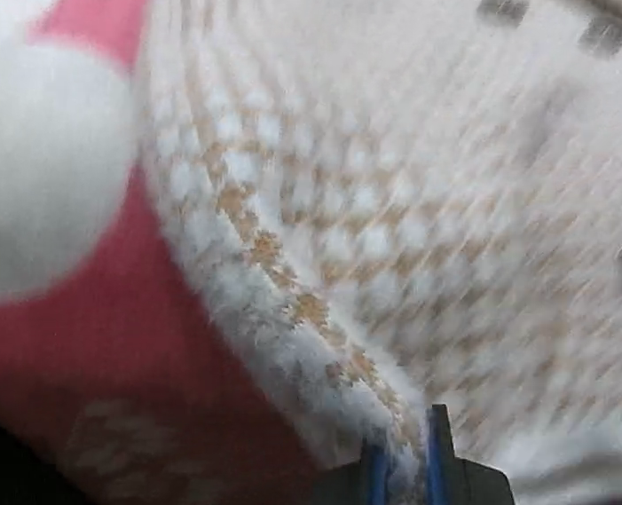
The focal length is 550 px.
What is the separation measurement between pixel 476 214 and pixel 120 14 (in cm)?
15.7

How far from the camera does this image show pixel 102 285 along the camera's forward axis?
16.2 cm

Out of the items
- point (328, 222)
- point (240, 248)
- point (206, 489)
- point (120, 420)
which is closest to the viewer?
point (240, 248)

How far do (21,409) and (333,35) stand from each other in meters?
0.191

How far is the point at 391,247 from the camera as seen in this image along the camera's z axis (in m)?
0.164

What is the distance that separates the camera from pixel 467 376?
0.156 metres

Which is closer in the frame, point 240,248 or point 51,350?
point 240,248

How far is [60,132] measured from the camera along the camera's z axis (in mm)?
160

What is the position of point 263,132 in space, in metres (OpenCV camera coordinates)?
(-0.015, -0.036, 0.164)

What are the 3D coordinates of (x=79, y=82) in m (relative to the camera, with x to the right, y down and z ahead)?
(-0.080, -0.058, 0.169)

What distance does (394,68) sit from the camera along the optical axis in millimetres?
211

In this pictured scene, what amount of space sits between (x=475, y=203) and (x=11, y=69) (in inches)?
6.64

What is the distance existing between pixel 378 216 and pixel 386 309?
30 mm

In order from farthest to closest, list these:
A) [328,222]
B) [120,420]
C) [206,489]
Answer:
[206,489] → [120,420] → [328,222]

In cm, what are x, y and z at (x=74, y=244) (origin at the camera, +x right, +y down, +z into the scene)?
(-7.4, -0.4, 15.9)

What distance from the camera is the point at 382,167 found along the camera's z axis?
0.586 ft

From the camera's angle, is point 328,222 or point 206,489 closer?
point 328,222

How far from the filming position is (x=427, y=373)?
15.2cm

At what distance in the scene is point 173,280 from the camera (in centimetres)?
16.6

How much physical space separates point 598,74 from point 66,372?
0.951 feet

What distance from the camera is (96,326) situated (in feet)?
0.540

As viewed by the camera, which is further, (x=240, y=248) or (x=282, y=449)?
(x=282, y=449)

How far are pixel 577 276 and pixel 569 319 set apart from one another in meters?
0.018
